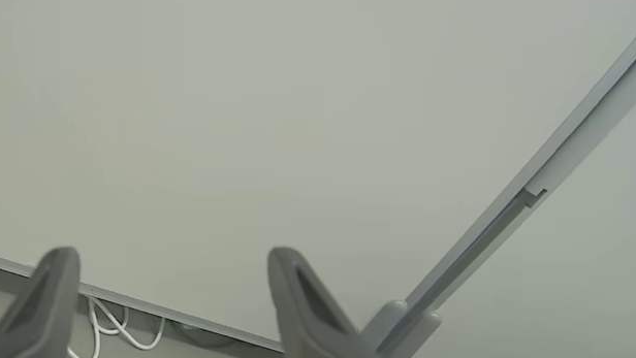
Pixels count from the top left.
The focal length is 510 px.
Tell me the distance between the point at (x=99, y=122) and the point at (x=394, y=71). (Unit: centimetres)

38.2

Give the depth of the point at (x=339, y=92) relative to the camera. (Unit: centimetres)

68.9

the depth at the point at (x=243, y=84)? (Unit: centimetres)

64.6

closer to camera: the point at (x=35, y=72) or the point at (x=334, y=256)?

point at (x=35, y=72)

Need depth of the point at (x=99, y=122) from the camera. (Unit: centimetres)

61.0

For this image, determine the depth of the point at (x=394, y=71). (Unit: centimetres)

69.9

